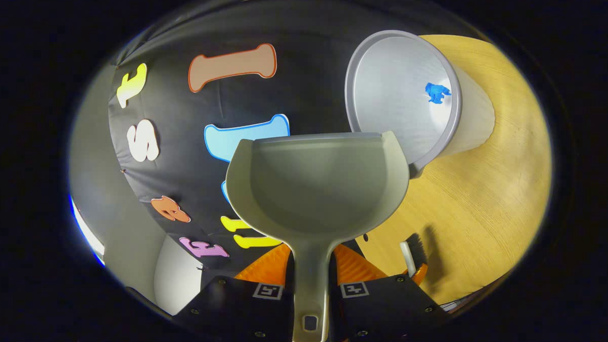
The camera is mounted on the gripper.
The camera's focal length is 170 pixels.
Out of the point at (334,111) and the point at (357,173), the one further from the camera is the point at (334,111).
Seen from the camera, the point at (173,137) lies at a depth of 0.41 metres.
Measured from the camera, the point at (341,91) is 0.40 metres away.
In camera coordinates, the point at (289,111) has a depth of 0.42 metres.
From the lens, the point at (274,87) is about 0.37 metres away.
